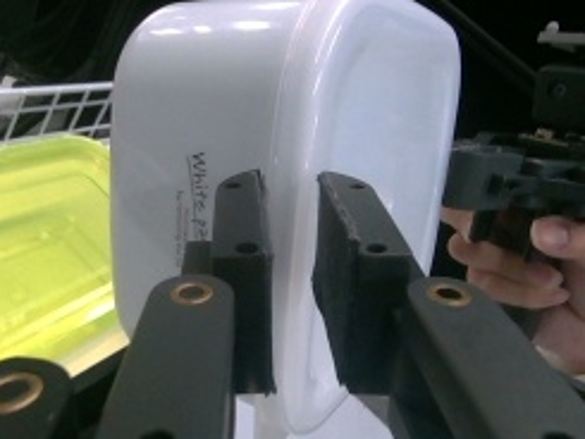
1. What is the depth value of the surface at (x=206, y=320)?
6.8 centimeters
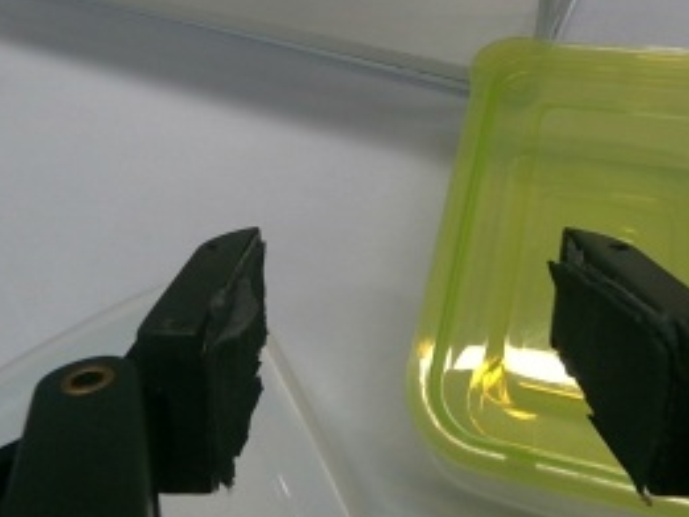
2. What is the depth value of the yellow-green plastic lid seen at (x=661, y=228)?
21.9 centimeters
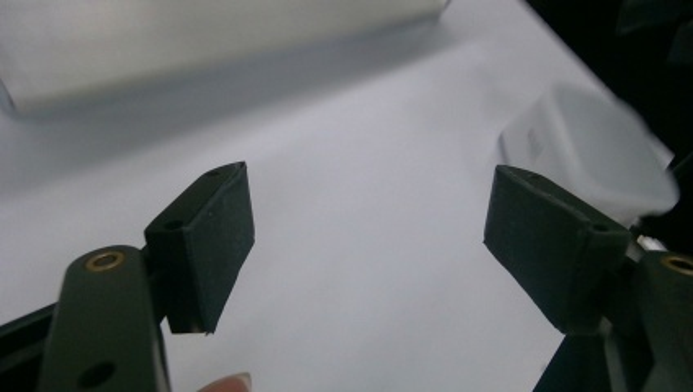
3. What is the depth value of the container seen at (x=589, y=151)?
27.3 centimeters
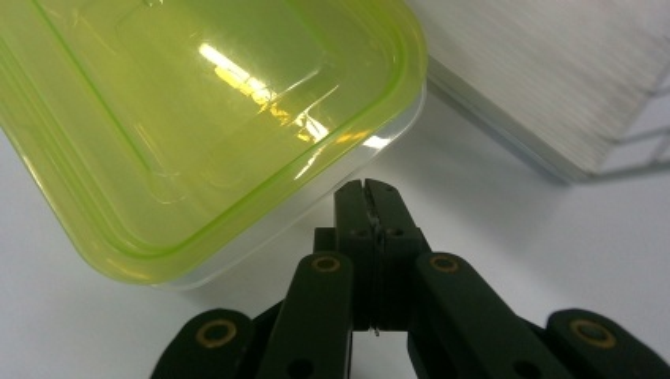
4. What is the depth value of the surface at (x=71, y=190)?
14.1 centimeters
